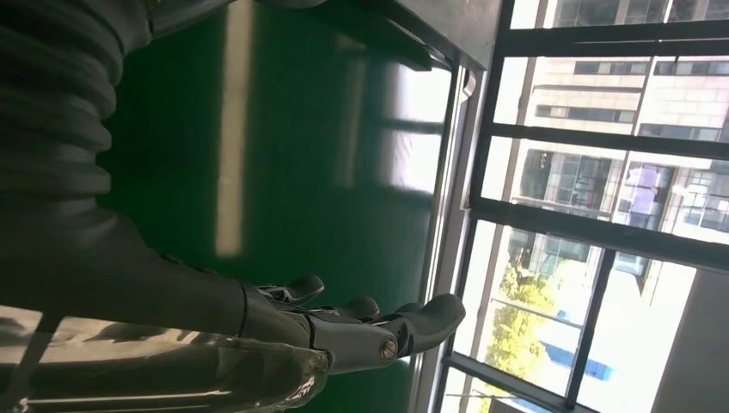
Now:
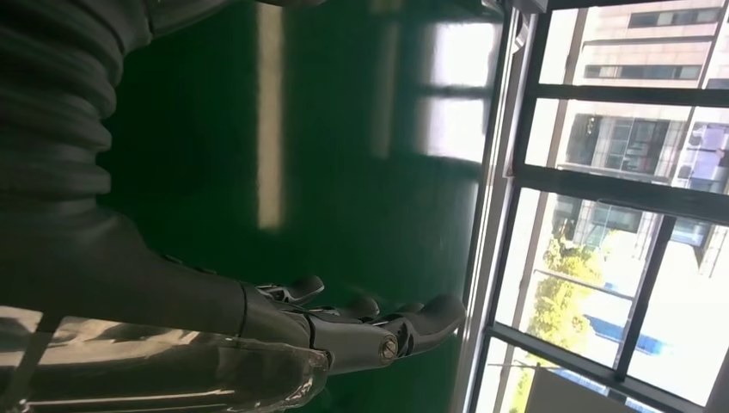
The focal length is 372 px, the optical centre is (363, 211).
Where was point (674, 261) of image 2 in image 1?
[618, 289]
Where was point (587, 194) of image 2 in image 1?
[538, 227]
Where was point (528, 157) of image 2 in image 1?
[484, 190]
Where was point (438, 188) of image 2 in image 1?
[398, 218]
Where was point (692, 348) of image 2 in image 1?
[635, 373]
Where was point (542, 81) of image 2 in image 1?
[496, 120]
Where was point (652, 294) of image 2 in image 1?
[597, 322]
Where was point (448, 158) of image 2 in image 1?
[408, 189]
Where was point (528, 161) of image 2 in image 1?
[484, 194]
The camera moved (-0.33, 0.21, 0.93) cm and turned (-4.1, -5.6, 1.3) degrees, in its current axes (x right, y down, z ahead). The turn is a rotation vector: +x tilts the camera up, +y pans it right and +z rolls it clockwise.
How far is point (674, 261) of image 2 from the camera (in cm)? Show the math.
Match in image 1: (618, 289)
Lens distortion: small
Without the rotation = (618, 289) rotated by (4.1, 5.6, -1.3) degrees = (673, 260)
Shift in x = 673 − 674 = -1 px, too small to triangulate
Estimated depth ≈ 212.3 cm
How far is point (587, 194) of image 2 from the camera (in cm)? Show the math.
Match in image 1: (538, 227)
Lens distortion: small
Without the rotation = (538, 227) rotated by (4.1, 5.6, -1.3) degrees = (585, 196)
Shift in x = 585 − 587 = -2 px, too small to triangulate
Estimated depth ≈ 234.3 cm
